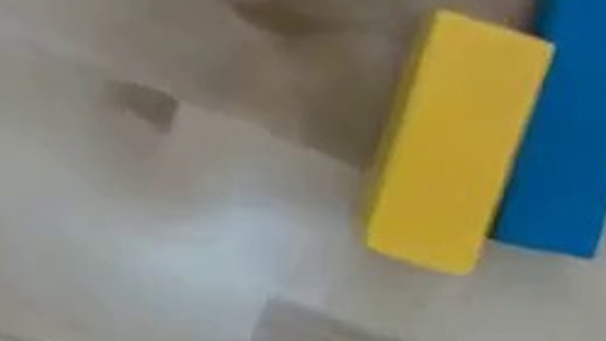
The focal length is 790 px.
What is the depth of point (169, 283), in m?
0.238
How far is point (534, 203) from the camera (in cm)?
21.1
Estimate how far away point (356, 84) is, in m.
0.220
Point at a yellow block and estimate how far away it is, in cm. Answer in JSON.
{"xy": [461, 137], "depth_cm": 19.4}
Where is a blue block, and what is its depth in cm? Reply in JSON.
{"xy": [592, 71], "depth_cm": 20.1}
